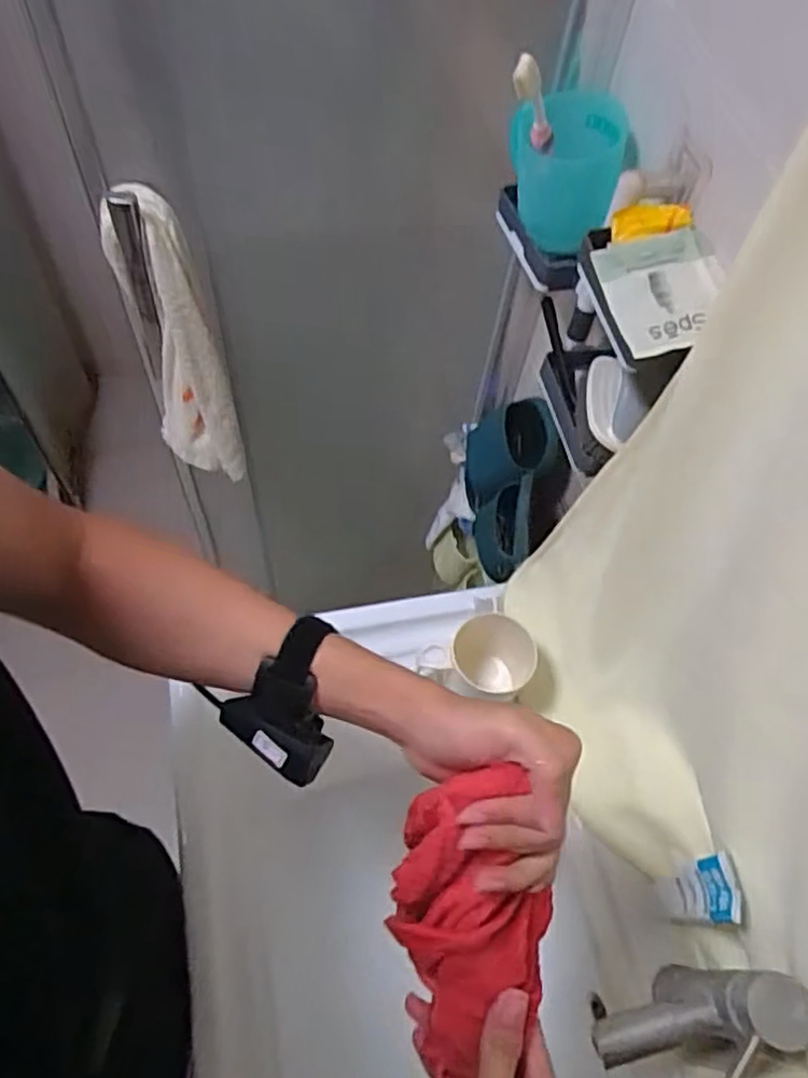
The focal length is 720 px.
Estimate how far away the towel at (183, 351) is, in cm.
83.8
